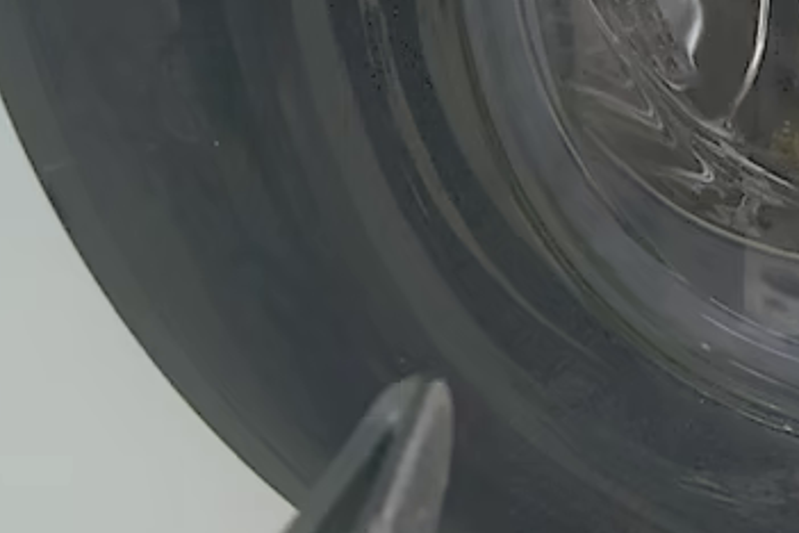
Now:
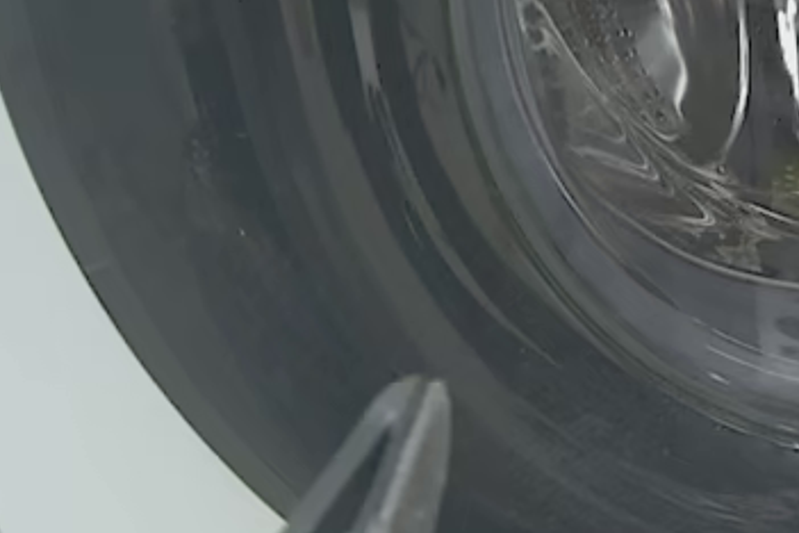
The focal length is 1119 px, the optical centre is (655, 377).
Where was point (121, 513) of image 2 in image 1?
[70, 427]
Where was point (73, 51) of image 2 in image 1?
out of view
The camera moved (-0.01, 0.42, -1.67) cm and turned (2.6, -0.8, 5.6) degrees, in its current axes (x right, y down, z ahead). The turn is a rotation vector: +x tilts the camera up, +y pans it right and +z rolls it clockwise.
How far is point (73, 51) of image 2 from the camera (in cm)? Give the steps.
Match in image 1: out of view, so can't triangulate
Depth by eye ≈ 25.1 cm
